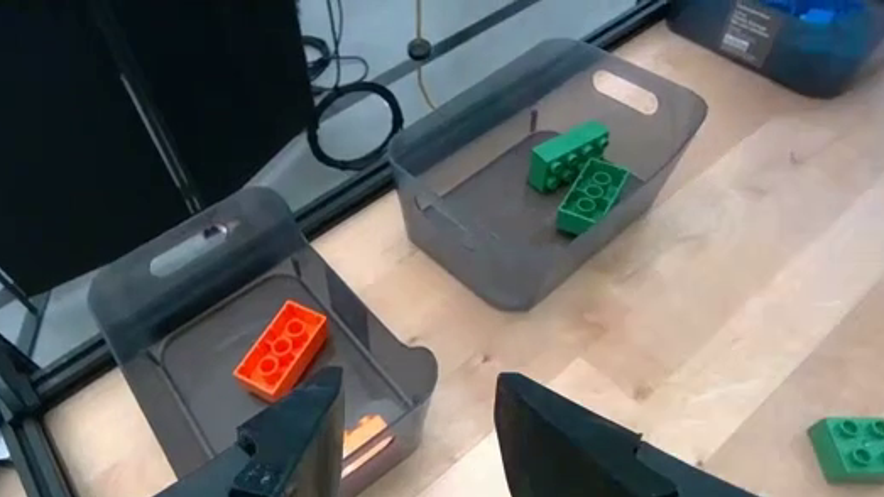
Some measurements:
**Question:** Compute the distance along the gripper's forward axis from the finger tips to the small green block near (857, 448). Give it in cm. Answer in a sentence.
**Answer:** For the fingertips to be even with the small green block near (857, 448), the arm must advance 15.4 centimeters.

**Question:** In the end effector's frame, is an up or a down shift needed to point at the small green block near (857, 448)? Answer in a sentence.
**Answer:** In the gripper's frame, pointing straight at the small green block near (857, 448) requires the gripper to move down.

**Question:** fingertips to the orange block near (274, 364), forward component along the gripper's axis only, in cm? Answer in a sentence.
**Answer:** Along the tool axis, the orange block near (274, 364) sits beyond the tool tip by 22.2 centimeters.

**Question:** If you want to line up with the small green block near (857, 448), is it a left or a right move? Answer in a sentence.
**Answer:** With respect to the fingers, the small green block near (857, 448) is located on the right.

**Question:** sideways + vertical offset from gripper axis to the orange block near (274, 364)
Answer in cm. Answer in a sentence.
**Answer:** To line the gripper up with the orange block near (274, 364) in its own frame, it should move 7.3 centimeters left and 9.7 centimeters down.

